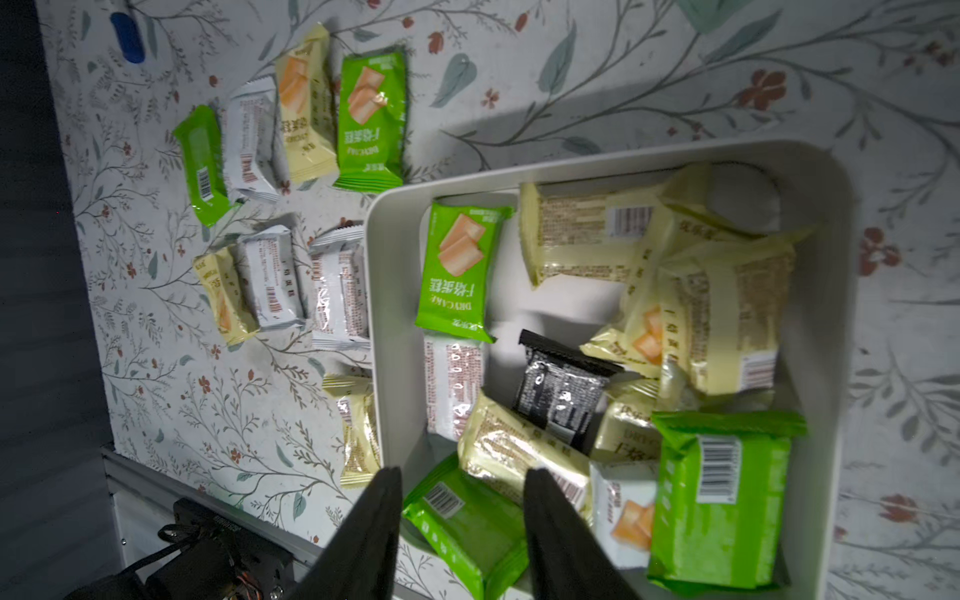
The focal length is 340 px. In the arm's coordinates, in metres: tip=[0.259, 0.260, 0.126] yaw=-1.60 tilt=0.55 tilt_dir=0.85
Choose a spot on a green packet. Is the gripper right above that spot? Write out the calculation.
Green packet: pixel (468, 521)
Going straight down, the gripper lands at: (542, 376)
Gap right in the picture ≈ -0.030 m
Gap up in the picture ≈ -0.069 m
Picture right, in the arm's axes = (cos(yaw), sin(yaw)) = (cos(-1.60), sin(-1.60)) = (-0.029, -1.000)
Picture up, in the arm's axes = (-sin(yaw), cos(yaw)) = (1.000, -0.029)
Move = gap right · picture right + gap up · picture up = -0.030 · (-0.029, -1.000) + (-0.069) · (1.000, -0.029) = (-0.068, 0.032) m
New position = tip + move = (0.259, 0.260) + (-0.068, 0.032) = (0.191, 0.292) m
Length of the move = √((-0.068)² + 0.032²) = 0.075 m
Lined up (within 0.02 m)? 0.075 ≥ 0.02, so no
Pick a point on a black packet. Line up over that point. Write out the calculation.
Black packet: pixel (565, 378)
Going straight down, the gripper lands at: (542, 376)
Gap right in the picture ≈ 0.012 m
Gap up in the picture ≈ 0.001 m
Picture right, in the arm's axes = (cos(yaw), sin(yaw)) = (cos(-1.60), sin(-1.60)) = (-0.029, -1.000)
Picture up, in the arm's axes = (-sin(yaw), cos(yaw)) = (1.000, -0.029)
Move = gap right · picture right + gap up · picture up = 0.012 · (-0.029, -1.000) + 0.001 · (1.000, -0.029) = (0.001, -0.012) m
New position = tip + move = (0.259, 0.260) + (0.001, -0.012) = (0.260, 0.248) m
Length of the move = √(0.001² + (-0.012)²) = 0.012 m
Already lined up (within 0.02 m)? 0.012 < 0.02, so yes
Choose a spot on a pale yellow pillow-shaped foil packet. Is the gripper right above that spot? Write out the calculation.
Pale yellow pillow-shaped foil packet: pixel (301, 65)
Going straight down, the gripper lands at: (542, 376)
Gap right in the picture ≈ -0.168 m
Gap up in the picture ≈ 0.176 m
Picture right, in the arm's axes = (cos(yaw), sin(yaw)) = (cos(-1.60), sin(-1.60)) = (-0.029, -1.000)
Picture up, in the arm's axes = (-sin(yaw), cos(yaw)) = (1.000, -0.029)
Move = gap right · picture right + gap up · picture up = -0.168 · (-0.029, -1.000) + 0.176 · (1.000, -0.029) = (0.181, 0.163) m
New position = tip + move = (0.259, 0.260) + (0.181, 0.163) = (0.440, 0.423) m
Length of the move = √(0.181² + 0.163²) = 0.244 m
Lined up (within 0.02 m)? 0.244 ≥ 0.02, so no
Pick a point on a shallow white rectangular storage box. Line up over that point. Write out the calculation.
Shallow white rectangular storage box: pixel (808, 196)
Going straight down, the gripper lands at: (542, 376)
Gap right in the picture ≈ 0.097 m
Gap up in the picture ≈ 0.081 m
Picture right, in the arm's axes = (cos(yaw), sin(yaw)) = (cos(-1.60), sin(-1.60)) = (-0.029, -1.000)
Picture up, in the arm's axes = (-sin(yaw), cos(yaw)) = (1.000, -0.029)
Move = gap right · picture right + gap up · picture up = 0.097 · (-0.029, -1.000) + 0.081 · (1.000, -0.029) = (0.078, -0.099) m
New position = tip + move = (0.259, 0.260) + (0.078, -0.099) = (0.337, 0.161) m
Length of the move = √(0.078² + (-0.099)²) = 0.126 m
Already lined up (within 0.02 m)? 0.126 ≥ 0.02, so no
